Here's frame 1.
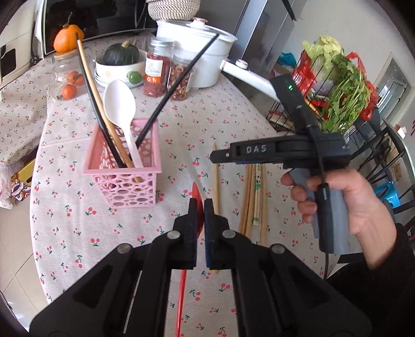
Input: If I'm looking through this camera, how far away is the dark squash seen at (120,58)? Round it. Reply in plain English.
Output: Along the camera's viewing axis, the dark squash seen at (120,58) is 29cm out.
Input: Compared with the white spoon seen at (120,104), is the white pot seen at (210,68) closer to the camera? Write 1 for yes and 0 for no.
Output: 0
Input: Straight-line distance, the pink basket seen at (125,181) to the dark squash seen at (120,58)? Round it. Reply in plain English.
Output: The distance from the pink basket seen at (125,181) to the dark squash seen at (120,58) is 33cm.
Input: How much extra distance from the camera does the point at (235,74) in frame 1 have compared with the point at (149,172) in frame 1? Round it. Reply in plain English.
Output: The depth offset of the point at (235,74) in frame 1 relative to the point at (149,172) in frame 1 is 25cm.
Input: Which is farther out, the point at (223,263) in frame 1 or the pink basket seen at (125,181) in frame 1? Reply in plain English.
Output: Seen from the camera, of the point at (223,263) in frame 1 and the pink basket seen at (125,181) in frame 1 the further one is the pink basket seen at (125,181) in frame 1.
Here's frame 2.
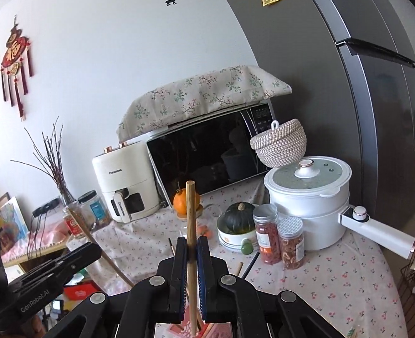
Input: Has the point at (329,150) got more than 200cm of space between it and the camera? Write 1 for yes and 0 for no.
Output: 0
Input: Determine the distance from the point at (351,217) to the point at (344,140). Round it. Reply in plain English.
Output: A string stretched from the point at (351,217) to the point at (344,140) would measure 33cm.
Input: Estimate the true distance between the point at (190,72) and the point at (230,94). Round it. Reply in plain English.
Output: The segment joining the point at (190,72) and the point at (230,94) has a length of 40cm.
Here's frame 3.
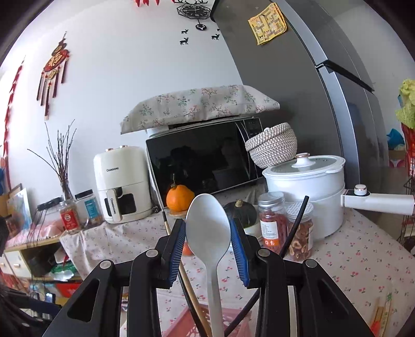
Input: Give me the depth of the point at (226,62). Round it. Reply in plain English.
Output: The depth of the point at (226,62) is 84cm.
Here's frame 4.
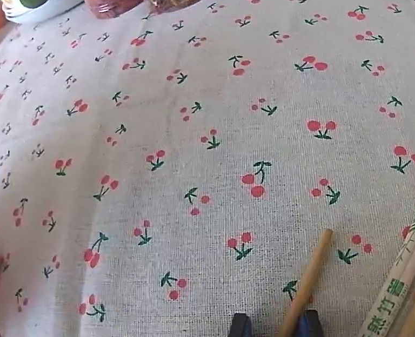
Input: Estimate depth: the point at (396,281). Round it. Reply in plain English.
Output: Relative to the camera, the point at (396,281) sits at a depth of 11cm.
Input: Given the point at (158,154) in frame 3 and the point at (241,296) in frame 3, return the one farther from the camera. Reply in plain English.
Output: Of the point at (158,154) in frame 3 and the point at (241,296) in frame 3, the more remote from the camera is the point at (158,154) in frame 3.
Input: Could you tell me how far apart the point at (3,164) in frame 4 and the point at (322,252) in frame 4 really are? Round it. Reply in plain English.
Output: The distance from the point at (3,164) in frame 4 to the point at (322,252) in frame 4 is 22cm.
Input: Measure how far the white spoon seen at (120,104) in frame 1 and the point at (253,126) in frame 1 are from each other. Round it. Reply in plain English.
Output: A string stretched from the white spoon seen at (120,104) in frame 1 to the point at (253,126) in frame 1 would measure 34cm.
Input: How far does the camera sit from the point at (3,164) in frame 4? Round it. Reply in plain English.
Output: The point at (3,164) in frame 4 sits 22cm from the camera.
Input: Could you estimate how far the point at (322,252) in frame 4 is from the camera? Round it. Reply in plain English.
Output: Relative to the camera, the point at (322,252) in frame 4 sits at a depth of 12cm.
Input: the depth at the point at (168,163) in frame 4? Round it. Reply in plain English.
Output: The z-distance from the camera to the point at (168,163) in frame 4 is 17cm.
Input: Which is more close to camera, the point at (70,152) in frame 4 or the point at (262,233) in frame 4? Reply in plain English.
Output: In the comparison between the point at (70,152) in frame 4 and the point at (262,233) in frame 4, the closer to the camera is the point at (262,233) in frame 4.
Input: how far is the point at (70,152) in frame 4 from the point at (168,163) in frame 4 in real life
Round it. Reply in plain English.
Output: Measured in 3D, the distance from the point at (168,163) in frame 4 to the point at (70,152) in frame 4 is 7cm.
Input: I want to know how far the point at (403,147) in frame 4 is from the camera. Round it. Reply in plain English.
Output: Seen from the camera, the point at (403,147) in frame 4 lies at a depth of 14cm.
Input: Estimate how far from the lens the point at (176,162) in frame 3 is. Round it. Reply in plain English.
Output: The distance between the lens and the point at (176,162) in frame 3 is 53cm.
